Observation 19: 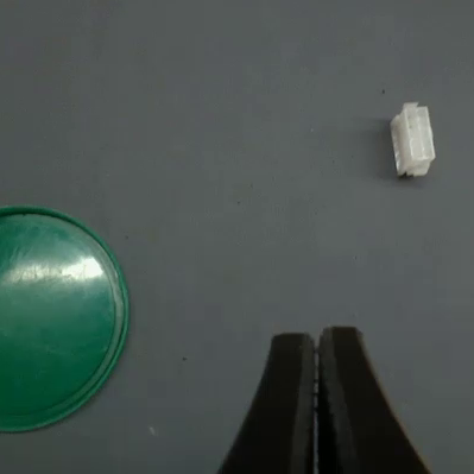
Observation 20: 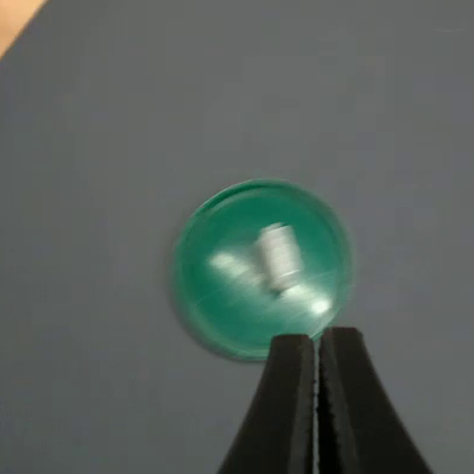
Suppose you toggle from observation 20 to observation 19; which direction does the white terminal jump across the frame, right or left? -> Right
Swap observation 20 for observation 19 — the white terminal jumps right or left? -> Right
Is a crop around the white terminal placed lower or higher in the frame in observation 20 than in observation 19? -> Lower
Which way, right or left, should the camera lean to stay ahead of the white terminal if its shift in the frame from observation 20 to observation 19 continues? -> Right
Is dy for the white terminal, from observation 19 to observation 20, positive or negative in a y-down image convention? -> Positive
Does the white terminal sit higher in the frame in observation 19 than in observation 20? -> Yes
